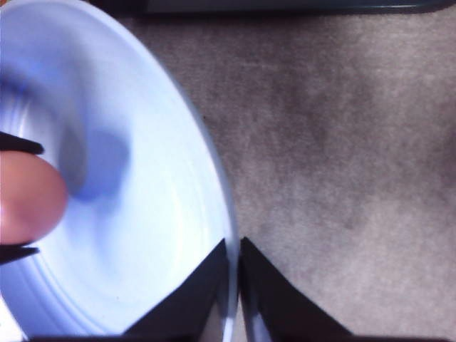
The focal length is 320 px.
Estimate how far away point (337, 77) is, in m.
0.16
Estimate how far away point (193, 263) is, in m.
0.14
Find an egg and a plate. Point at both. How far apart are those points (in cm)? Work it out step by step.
Egg: pixel (33, 194), depth ≈ 14.8 cm
Plate: pixel (86, 92), depth ≈ 15.9 cm
Offset across the image ≈ 5.3 cm
Depth offset = 15.9 - 14.8 = 1.1 cm
Distance = sqrt(offset across the image^2 + depth offset^2) = sqrt(5.3^2 + 1.1^2) = 5.4 cm
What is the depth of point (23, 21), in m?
0.14
